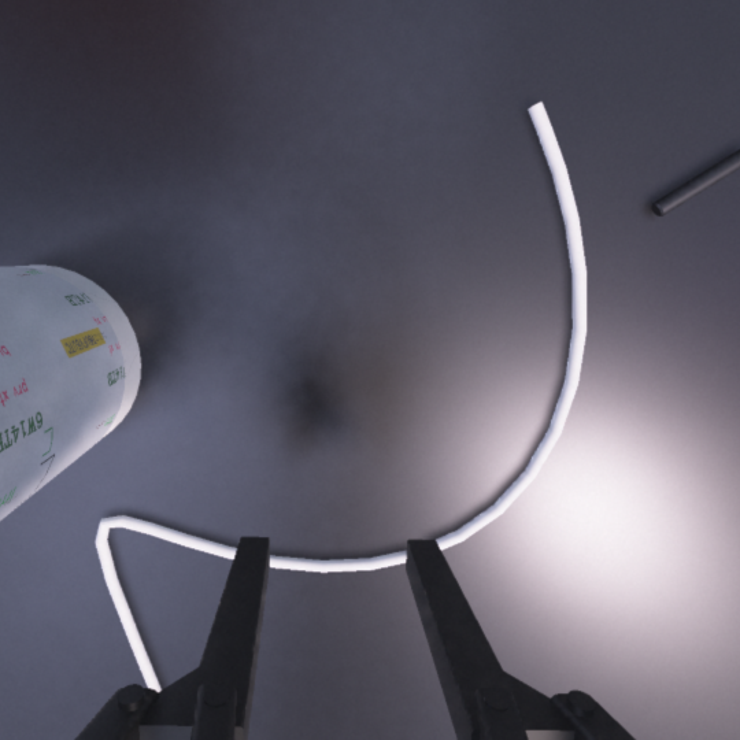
- Euclidean distance to the drill bit from fingertips: 16.7 centimeters.
- pixel 319,270 distance (gripper tips): 9.1 centimeters.
- left-right and up-down from the gripper axis to pixel 710,187: Right 12.0 centimeters / up 10.6 centimeters.
- camera-to-pixel 710,187 distance: 17.3 centimeters.
- jaw tip to pixel 117,546 distance: 10.1 centimeters.
